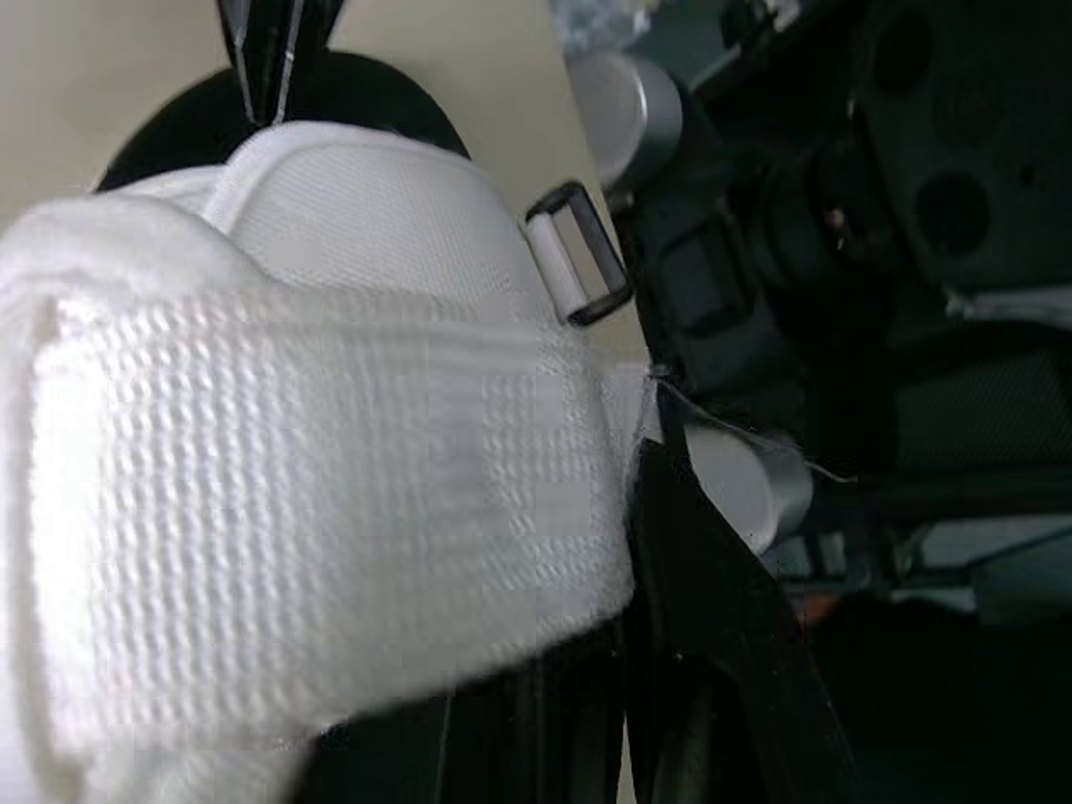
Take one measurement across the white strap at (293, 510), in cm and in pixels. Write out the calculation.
True size ≈ 5.2 cm
Edges: (32, 541), (616, 474)
Size in pixels = sqrt((616 - 32)^2 + (541 - 474)^2) = 588 px
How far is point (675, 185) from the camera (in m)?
0.37
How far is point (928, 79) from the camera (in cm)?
22.4
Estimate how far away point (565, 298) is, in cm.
9.3
